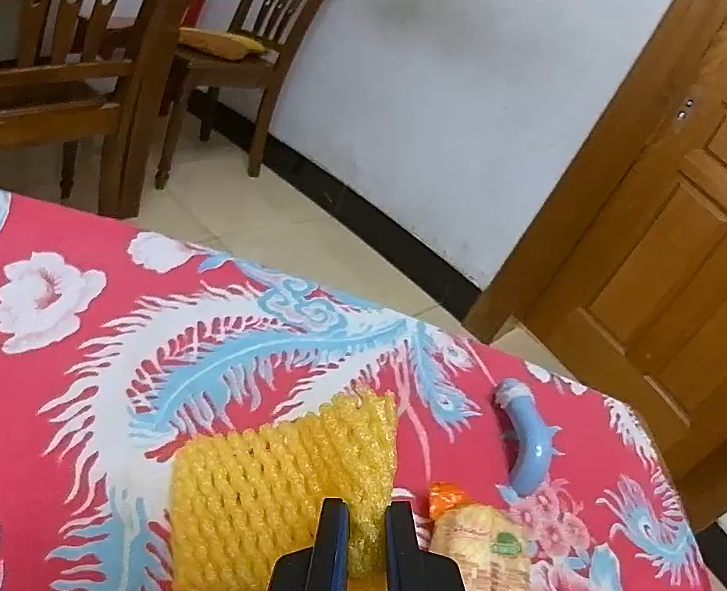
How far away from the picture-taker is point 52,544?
0.120 meters

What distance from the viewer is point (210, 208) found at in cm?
143.7

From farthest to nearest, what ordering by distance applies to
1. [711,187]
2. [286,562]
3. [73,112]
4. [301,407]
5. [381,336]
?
1. [711,187]
2. [73,112]
3. [381,336]
4. [301,407]
5. [286,562]

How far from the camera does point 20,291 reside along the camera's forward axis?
0.197 metres

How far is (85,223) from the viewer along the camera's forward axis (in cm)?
25.7

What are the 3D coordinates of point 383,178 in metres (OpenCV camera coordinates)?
(0.064, -0.381, 1.531)

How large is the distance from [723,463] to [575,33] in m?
1.274

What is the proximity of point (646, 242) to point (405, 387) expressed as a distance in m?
1.342

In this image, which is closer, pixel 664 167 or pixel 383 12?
pixel 664 167

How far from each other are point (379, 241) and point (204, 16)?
1259 mm

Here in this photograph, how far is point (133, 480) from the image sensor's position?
0.152m

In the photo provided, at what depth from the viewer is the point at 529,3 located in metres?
1.104

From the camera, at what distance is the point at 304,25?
1.400 meters

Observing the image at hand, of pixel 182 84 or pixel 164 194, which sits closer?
pixel 182 84

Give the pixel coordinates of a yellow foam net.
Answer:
[265,488]

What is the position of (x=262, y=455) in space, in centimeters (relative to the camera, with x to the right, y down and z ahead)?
(-3.0, 4.7, 13.6)

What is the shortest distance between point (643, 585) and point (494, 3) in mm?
1407

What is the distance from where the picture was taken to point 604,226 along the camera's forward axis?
1362mm

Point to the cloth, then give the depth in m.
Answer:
(527, 449), 0.229 m
